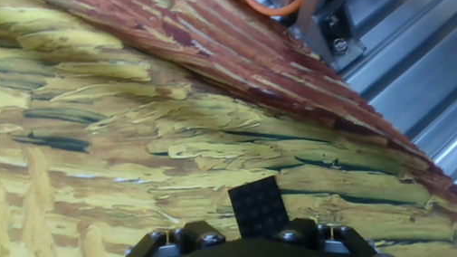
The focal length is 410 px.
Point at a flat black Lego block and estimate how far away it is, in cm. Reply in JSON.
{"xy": [259, 208], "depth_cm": 24.7}
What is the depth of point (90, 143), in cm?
25.8
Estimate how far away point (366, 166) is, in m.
0.259
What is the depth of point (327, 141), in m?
0.260
